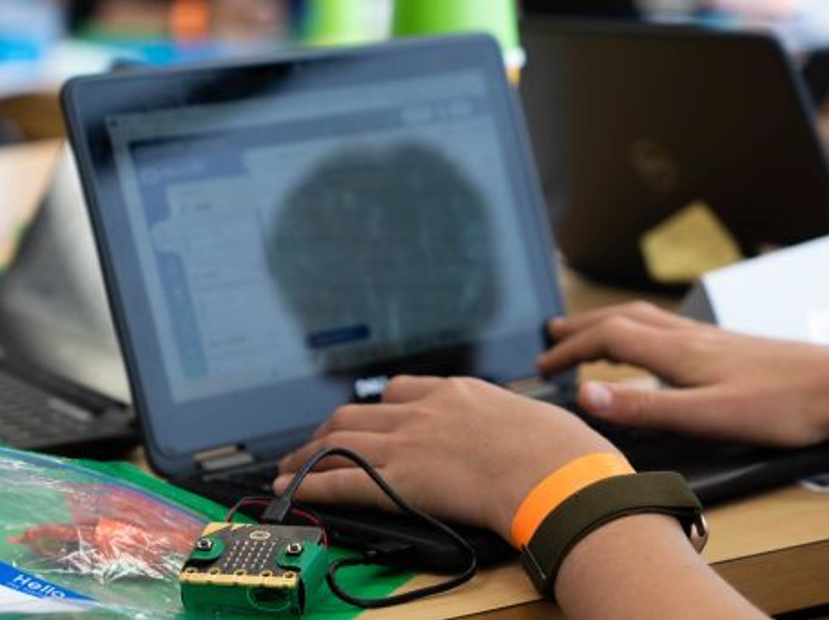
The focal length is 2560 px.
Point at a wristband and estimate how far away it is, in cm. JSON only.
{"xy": [606, 512], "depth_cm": 103.7}
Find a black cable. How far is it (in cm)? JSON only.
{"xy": [370, 553], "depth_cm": 107.3}
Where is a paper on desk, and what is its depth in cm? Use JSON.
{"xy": [815, 294], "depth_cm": 129.8}
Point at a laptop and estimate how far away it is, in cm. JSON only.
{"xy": [331, 254], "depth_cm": 125.0}
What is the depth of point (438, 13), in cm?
170.7
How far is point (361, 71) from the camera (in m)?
1.278
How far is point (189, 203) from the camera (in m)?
1.205
